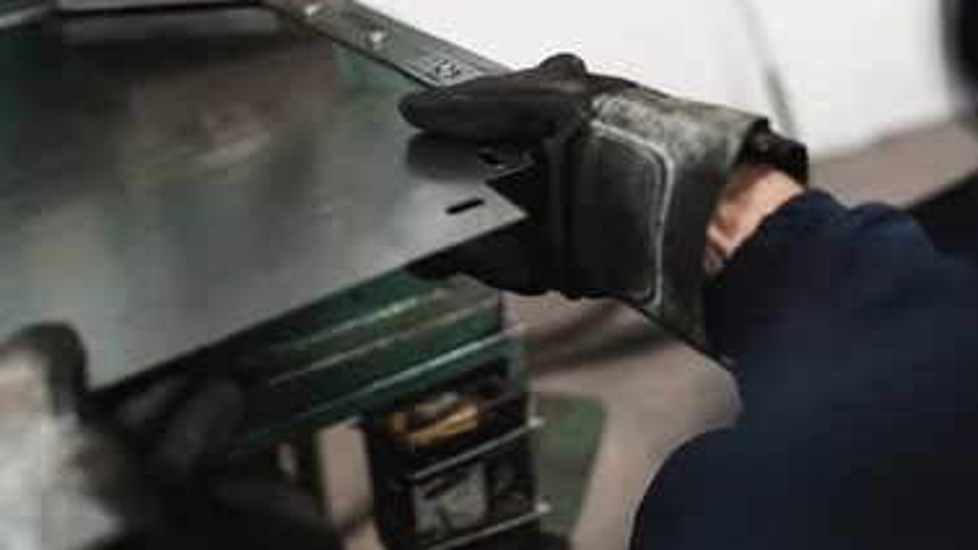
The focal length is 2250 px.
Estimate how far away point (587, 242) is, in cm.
123.6
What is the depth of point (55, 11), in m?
1.503
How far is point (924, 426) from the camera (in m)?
0.932
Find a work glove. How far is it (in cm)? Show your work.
Position in the image: (603, 185)
Edges: (405, 118), (805, 180)
Span in the image = sqrt((805 - 405)^2 + (180 - 118)^2) = 405 px
Real span: about 22.0 cm
Depth = focal length * real span / span in the image = 2250 * 22.0 / 405 = 122.2 cm
